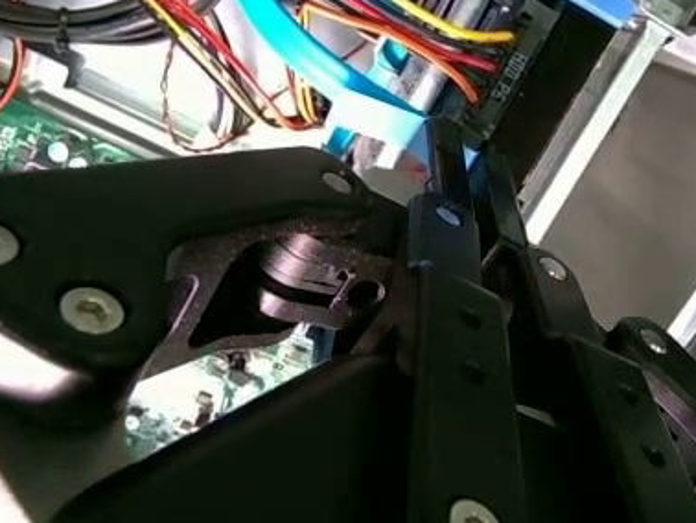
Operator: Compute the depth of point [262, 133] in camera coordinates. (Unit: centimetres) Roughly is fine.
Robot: 31 cm
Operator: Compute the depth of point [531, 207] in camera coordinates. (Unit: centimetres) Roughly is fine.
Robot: 17 cm
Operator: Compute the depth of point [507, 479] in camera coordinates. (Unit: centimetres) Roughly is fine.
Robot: 7 cm
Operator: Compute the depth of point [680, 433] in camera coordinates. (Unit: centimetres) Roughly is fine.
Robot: 11 cm
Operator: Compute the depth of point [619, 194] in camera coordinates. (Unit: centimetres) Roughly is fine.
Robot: 27 cm
